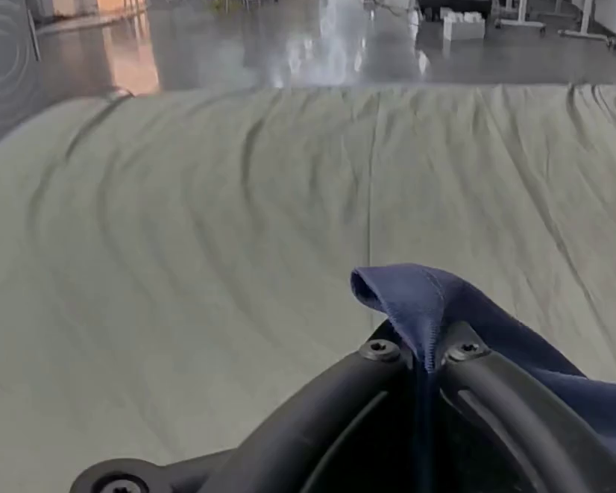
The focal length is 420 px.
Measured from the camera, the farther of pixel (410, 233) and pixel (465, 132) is pixel (465, 132).
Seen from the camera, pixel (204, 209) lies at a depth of fifty-eight centimetres.
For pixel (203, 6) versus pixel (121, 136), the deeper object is pixel (203, 6).
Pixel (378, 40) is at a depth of three hundred eleven centimetres.
